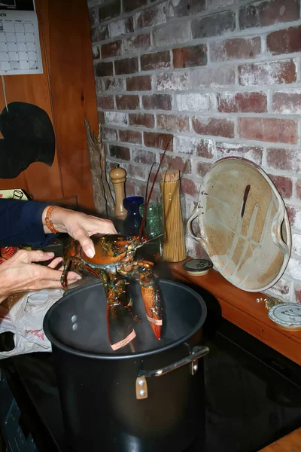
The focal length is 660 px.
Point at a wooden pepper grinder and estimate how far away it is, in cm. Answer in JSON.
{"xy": [119, 190], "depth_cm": 254.7}
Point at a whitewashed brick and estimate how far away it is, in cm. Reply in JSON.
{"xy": [212, 77], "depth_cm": 200.5}
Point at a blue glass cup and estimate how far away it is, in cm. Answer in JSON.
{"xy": [132, 215], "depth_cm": 236.2}
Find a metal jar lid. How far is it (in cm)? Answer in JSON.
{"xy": [197, 267], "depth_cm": 217.1}
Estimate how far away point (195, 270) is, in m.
2.150
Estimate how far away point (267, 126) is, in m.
1.863
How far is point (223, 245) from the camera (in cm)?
210.8
